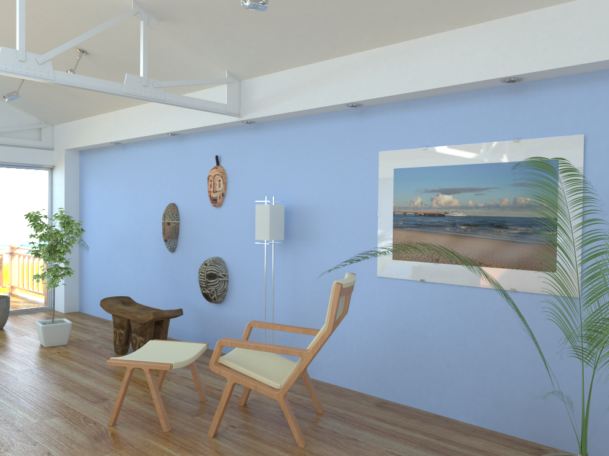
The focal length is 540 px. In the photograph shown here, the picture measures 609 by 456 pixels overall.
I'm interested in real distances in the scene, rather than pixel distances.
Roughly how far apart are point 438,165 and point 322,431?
1916 mm

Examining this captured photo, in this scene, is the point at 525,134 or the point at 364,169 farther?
the point at 364,169

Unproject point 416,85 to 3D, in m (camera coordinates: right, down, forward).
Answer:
(0.74, -0.95, 3.62)

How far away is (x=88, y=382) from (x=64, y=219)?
191 cm

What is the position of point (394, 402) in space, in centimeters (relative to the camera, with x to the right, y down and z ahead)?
(66, 128, 400)

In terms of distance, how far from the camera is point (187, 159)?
574cm

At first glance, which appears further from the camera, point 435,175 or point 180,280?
point 180,280

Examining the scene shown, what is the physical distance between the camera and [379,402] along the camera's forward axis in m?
3.98

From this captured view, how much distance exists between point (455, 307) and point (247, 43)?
2.50 meters

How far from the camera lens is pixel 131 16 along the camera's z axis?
169 inches

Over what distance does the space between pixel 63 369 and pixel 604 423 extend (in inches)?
162

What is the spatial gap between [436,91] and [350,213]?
1.15m

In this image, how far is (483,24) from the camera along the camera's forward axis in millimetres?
3294

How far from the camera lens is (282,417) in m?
3.69

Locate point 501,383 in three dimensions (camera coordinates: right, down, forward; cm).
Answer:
(125, 98, 345)

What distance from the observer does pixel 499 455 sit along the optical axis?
3126 mm

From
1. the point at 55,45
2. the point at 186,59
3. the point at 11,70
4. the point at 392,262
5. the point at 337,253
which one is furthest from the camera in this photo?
the point at 55,45

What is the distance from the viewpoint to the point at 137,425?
3524 millimetres

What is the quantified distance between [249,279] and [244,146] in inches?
49.2

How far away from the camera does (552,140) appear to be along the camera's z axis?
127 inches

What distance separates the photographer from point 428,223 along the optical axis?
3.78 m

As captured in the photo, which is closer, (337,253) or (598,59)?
(598,59)

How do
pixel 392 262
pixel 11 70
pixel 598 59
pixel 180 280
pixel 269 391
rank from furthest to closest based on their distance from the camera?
pixel 180 280, pixel 392 262, pixel 11 70, pixel 269 391, pixel 598 59
